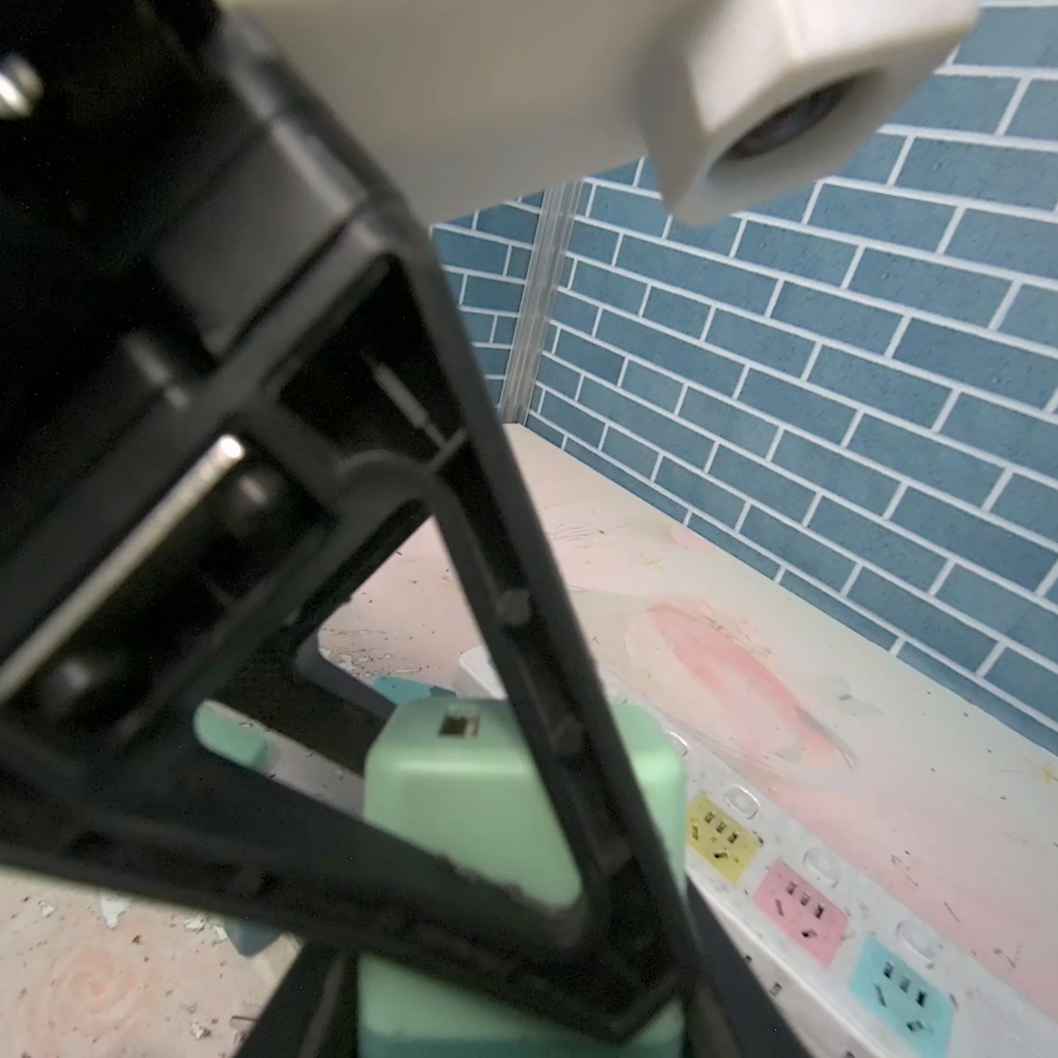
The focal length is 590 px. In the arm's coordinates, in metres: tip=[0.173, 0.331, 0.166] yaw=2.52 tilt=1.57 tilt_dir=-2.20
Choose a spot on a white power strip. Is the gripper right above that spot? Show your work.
White power strip: at (872, 986)
Going straight down, the gripper lands: below the image
Gap right in the image: about 0.186 m
Gap up in the image: about 0.078 m
Image right, in the arm's axes = (cos(yaw), sin(yaw)) = (cos(2.52), sin(2.52)) = (-0.813, 0.582)
Image up, in the arm's axes = (-sin(yaw), cos(yaw)) = (-0.582, -0.813)
Move = gap right * image right + gap up * image up = 0.186 * (-0.813, 0.582) + 0.078 * (-0.582, -0.813) = (-0.197, 0.045) m
New position = tip + move = (0.173, 0.331) + (-0.197, 0.045) = (-0.024, 0.376) m
Length of the move = sqrt((-0.197)^2 + 0.045^2) = 0.202 m
Lined up (within 0.02 m)? 0.202 >= 0.02, so no
